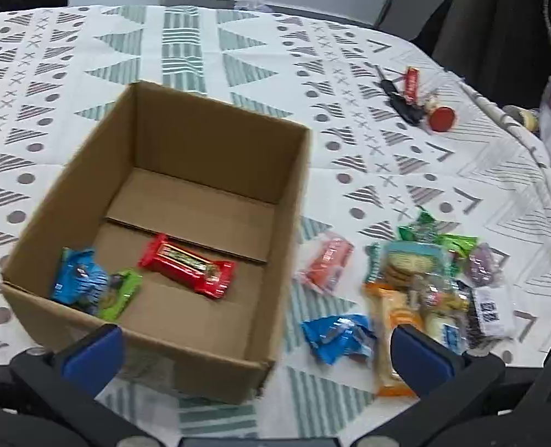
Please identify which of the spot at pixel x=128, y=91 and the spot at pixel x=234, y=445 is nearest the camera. spot at pixel x=234, y=445
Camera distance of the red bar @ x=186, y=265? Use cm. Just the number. 30.8
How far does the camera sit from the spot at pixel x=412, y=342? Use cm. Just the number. 12.2
